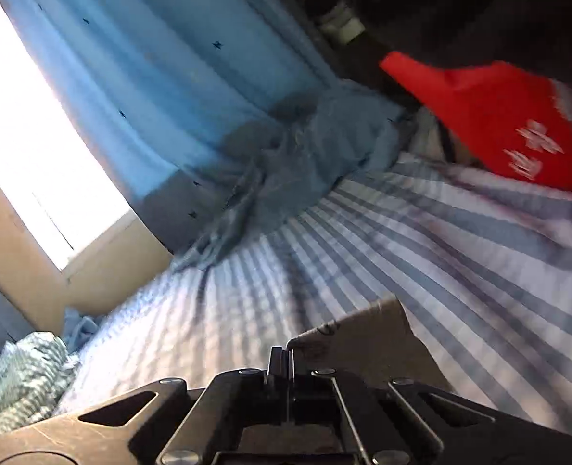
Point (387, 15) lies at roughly 28.8 cm from the camera.
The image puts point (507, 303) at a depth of 28.7 cm.
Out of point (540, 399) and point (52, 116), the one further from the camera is point (52, 116).
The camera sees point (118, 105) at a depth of 123.0 cm.
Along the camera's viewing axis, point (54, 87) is 111.5 cm out.
